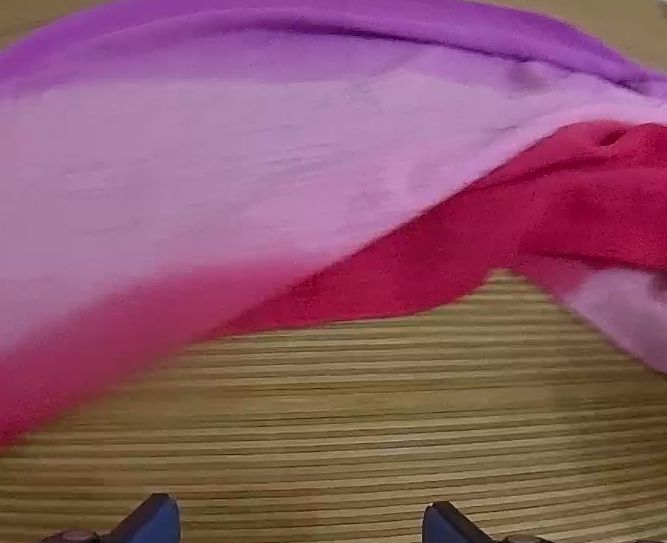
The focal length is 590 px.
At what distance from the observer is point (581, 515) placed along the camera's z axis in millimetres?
211

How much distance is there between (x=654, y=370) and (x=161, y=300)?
24.5cm

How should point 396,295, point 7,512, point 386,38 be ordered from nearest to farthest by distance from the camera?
point 7,512
point 396,295
point 386,38

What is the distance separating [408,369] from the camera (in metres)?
0.247

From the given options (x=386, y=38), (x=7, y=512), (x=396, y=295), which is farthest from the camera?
(x=386, y=38)

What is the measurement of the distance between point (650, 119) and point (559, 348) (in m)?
0.180

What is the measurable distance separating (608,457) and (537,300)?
8.6 centimetres

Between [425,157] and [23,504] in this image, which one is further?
[425,157]

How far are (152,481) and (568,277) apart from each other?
0.223 m

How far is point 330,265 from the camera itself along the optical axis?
0.275 m

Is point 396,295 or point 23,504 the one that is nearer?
point 23,504

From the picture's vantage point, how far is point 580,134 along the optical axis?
0.312m

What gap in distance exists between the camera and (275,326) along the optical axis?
261 millimetres

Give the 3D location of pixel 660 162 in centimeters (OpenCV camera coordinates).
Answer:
(19.2, -7.0, 30.3)

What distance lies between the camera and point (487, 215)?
0.290 m

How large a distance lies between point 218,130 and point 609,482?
275 mm

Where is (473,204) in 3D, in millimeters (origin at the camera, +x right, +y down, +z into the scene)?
(72, -35, 294)

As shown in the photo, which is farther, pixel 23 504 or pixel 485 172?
pixel 485 172

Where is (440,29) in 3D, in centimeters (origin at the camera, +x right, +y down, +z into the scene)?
(8.4, -19.1, 42.6)

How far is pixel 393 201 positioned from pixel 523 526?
0.165m

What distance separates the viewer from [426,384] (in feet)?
0.798

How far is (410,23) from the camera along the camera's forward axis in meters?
0.424

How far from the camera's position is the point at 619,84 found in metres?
0.430
